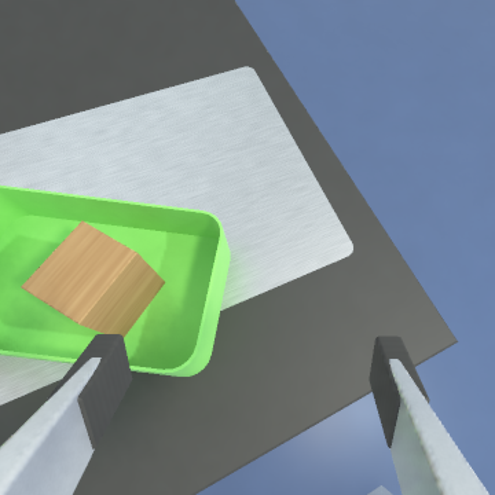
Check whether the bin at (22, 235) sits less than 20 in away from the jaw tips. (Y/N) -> Y.
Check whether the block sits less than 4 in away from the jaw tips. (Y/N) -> N.
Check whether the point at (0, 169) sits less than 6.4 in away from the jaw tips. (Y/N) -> N.
